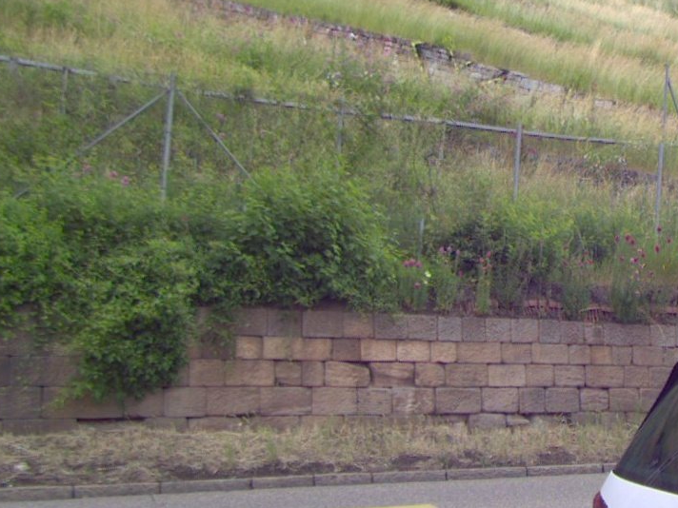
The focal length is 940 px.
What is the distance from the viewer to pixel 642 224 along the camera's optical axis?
13.8 m

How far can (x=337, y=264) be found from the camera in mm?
11160

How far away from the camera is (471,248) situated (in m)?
12.3

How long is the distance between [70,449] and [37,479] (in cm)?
47

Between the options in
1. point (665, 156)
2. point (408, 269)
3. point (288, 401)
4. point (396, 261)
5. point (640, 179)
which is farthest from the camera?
point (665, 156)

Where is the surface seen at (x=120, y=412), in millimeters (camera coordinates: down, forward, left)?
(1593, 10390, 2175)

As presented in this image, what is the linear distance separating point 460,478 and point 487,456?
772 millimetres

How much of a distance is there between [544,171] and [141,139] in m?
6.11

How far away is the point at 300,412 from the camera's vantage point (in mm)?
10901

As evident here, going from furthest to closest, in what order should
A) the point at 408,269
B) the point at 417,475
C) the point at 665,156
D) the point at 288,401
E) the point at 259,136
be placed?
the point at 665,156 > the point at 259,136 > the point at 408,269 > the point at 288,401 > the point at 417,475

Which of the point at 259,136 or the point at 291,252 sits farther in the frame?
the point at 259,136

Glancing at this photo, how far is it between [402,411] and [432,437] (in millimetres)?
493

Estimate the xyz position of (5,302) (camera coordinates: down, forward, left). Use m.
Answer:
(0.50, 10.27, 3.15)

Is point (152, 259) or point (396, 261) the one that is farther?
point (396, 261)

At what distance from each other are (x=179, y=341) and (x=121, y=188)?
1852 mm

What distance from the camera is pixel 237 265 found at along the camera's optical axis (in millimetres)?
10931

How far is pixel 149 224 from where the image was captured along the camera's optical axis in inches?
434

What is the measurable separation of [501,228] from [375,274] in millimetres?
1913

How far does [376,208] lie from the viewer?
541 inches

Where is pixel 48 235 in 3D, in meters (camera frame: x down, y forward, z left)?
(-0.14, 10.56, 2.82)

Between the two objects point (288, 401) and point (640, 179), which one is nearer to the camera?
point (288, 401)

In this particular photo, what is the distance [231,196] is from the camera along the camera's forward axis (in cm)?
1247

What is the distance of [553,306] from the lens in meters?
12.0
